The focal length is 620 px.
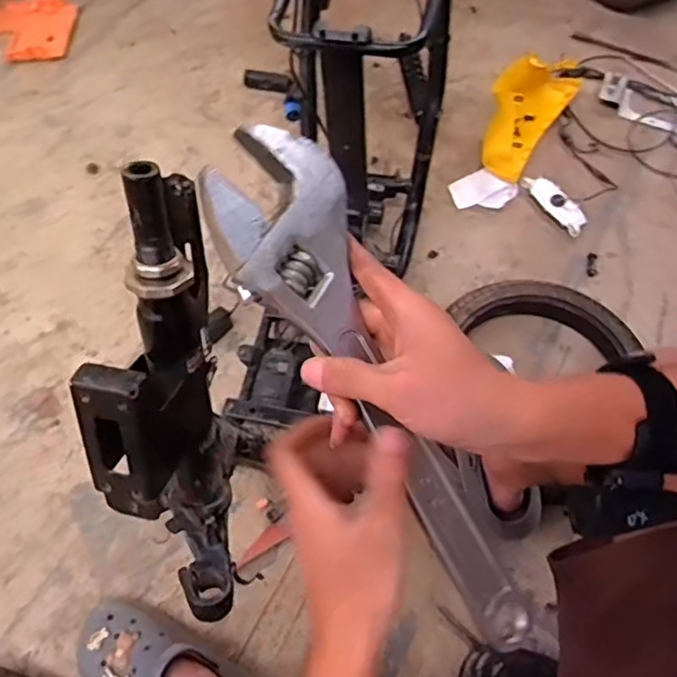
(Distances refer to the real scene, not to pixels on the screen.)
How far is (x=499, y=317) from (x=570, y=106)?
1.897 feet

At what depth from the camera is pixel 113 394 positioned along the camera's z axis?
1.228 feet

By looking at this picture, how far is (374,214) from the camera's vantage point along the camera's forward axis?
3.484 feet

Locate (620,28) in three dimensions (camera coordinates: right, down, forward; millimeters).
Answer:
(674, -739, 1478)

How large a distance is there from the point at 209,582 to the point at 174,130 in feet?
3.316

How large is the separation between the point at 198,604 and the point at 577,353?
0.758 meters

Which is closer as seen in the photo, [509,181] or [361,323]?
[361,323]

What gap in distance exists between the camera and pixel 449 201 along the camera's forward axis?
3.942ft

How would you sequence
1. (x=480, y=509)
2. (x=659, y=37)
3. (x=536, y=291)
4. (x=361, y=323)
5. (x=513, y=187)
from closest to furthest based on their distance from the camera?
(x=361, y=323) → (x=480, y=509) → (x=536, y=291) → (x=513, y=187) → (x=659, y=37)

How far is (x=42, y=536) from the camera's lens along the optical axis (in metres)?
0.913

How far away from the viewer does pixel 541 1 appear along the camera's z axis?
1489 millimetres

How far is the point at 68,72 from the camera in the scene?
4.528 ft

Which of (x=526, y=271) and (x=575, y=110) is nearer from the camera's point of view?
(x=526, y=271)

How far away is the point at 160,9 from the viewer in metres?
1.481

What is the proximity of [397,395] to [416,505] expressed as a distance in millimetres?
83

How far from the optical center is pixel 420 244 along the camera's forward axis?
1149mm

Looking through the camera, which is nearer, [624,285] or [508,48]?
[624,285]

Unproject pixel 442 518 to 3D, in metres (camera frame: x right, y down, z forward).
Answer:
(0.065, 0.112, 0.384)

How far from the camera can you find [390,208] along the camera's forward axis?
1146 mm

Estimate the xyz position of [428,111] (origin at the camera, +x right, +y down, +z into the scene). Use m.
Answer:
(0.147, -0.370, 1.015)

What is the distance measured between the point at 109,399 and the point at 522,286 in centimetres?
80.5

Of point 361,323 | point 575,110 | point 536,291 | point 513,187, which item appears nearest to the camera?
point 361,323

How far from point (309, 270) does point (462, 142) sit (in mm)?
1034
